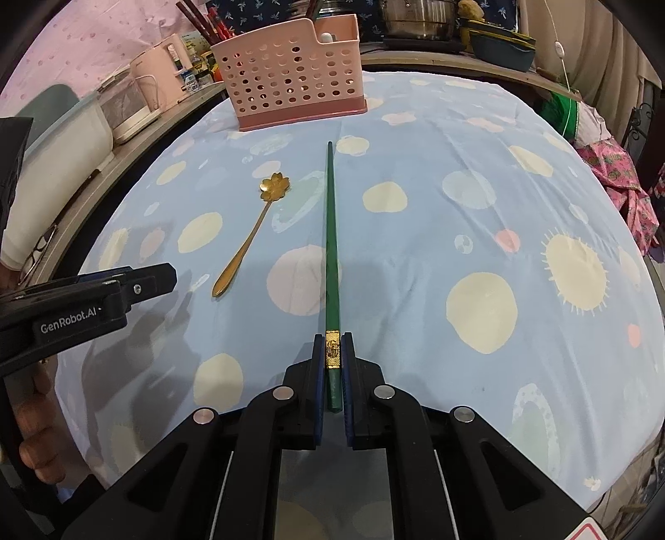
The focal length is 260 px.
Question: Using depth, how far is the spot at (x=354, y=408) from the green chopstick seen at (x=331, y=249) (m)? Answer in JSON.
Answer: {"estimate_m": 0.10}

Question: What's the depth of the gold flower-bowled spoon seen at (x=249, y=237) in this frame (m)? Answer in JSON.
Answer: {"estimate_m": 0.18}

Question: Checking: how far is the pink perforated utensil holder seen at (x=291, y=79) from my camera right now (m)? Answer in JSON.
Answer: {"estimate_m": 0.24}

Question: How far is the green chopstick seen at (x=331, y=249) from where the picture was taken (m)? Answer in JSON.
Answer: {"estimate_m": 0.16}

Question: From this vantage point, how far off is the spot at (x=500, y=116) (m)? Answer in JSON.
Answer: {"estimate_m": 0.25}

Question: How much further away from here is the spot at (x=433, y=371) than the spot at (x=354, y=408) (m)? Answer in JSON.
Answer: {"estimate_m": 0.04}

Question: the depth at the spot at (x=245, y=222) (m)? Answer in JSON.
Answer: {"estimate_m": 0.19}

